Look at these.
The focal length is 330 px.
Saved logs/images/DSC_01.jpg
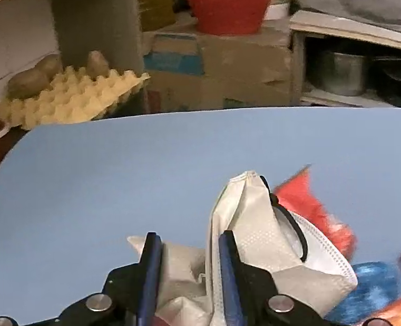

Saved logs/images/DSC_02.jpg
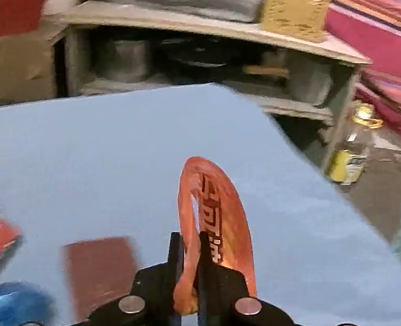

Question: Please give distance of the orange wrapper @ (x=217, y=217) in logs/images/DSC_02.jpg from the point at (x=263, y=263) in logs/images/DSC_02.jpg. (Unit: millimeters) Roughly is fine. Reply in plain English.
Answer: Straight-line distance, the orange wrapper @ (x=217, y=217) in logs/images/DSC_02.jpg to the point at (x=263, y=263) in logs/images/DSC_02.jpg: 150 millimetres.

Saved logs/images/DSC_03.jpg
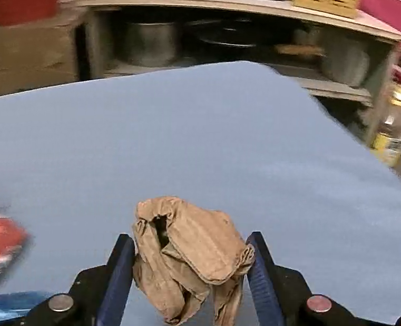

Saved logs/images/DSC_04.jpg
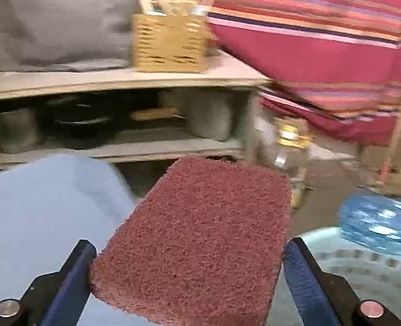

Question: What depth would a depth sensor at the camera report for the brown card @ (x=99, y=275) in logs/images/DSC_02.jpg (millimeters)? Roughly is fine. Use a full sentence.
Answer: The image puts the brown card @ (x=99, y=275) in logs/images/DSC_02.jpg at a depth of 210 millimetres.

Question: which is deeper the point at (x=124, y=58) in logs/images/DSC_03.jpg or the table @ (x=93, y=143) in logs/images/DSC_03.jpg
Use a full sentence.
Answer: Out of the point at (x=124, y=58) in logs/images/DSC_03.jpg and the table @ (x=93, y=143) in logs/images/DSC_03.jpg, the one further from the camera is the point at (x=124, y=58) in logs/images/DSC_03.jpg.

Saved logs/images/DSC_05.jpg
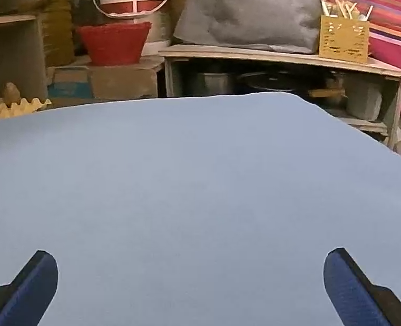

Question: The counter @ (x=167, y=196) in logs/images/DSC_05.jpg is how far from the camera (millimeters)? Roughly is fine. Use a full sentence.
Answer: Looking through the camera, the counter @ (x=167, y=196) in logs/images/DSC_05.jpg is about 317 millimetres away.

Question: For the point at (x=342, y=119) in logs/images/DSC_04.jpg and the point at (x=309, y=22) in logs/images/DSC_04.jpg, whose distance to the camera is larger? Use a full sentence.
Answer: As for the point at (x=342, y=119) in logs/images/DSC_04.jpg and the point at (x=309, y=22) in logs/images/DSC_04.jpg, the farther away is the point at (x=342, y=119) in logs/images/DSC_04.jpg.

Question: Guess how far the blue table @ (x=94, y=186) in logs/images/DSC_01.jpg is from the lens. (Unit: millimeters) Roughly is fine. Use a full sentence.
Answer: The distance from the camera to the blue table @ (x=94, y=186) in logs/images/DSC_01.jpg is 326 millimetres.

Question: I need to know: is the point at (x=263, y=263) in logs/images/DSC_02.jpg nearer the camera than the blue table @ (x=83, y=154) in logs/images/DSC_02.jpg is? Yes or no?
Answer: yes

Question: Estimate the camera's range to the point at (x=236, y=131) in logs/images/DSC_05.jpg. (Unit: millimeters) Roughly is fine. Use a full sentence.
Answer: The point at (x=236, y=131) in logs/images/DSC_05.jpg lies at roughly 481 millimetres from the camera.

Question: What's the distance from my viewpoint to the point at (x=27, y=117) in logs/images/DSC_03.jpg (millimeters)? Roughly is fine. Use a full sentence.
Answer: The depth of the point at (x=27, y=117) in logs/images/DSC_03.jpg is 317 millimetres.

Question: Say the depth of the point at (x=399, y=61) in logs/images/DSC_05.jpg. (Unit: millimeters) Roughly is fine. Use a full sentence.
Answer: The distance from the camera to the point at (x=399, y=61) in logs/images/DSC_05.jpg is 1106 millimetres.

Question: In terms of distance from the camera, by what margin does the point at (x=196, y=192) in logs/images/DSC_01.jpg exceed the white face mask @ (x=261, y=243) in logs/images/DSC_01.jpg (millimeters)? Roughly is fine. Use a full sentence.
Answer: The camera's distance to the point at (x=196, y=192) in logs/images/DSC_01.jpg is greater than its distance to the white face mask @ (x=261, y=243) in logs/images/DSC_01.jpg by 190 millimetres.

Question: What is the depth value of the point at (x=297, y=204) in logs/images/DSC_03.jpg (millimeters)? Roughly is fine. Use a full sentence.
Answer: The camera sees the point at (x=297, y=204) in logs/images/DSC_03.jpg at a depth of 246 millimetres.

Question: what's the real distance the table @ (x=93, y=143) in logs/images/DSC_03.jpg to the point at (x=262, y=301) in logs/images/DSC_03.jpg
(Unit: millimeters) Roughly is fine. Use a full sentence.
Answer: The actual distance between the table @ (x=93, y=143) in logs/images/DSC_03.jpg and the point at (x=262, y=301) in logs/images/DSC_03.jpg is close to 240 millimetres.

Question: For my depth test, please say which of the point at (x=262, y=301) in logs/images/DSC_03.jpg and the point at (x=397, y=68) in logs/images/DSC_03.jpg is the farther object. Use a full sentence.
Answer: For the point at (x=262, y=301) in logs/images/DSC_03.jpg versus the point at (x=397, y=68) in logs/images/DSC_03.jpg, the deeper object is the point at (x=397, y=68) in logs/images/DSC_03.jpg.

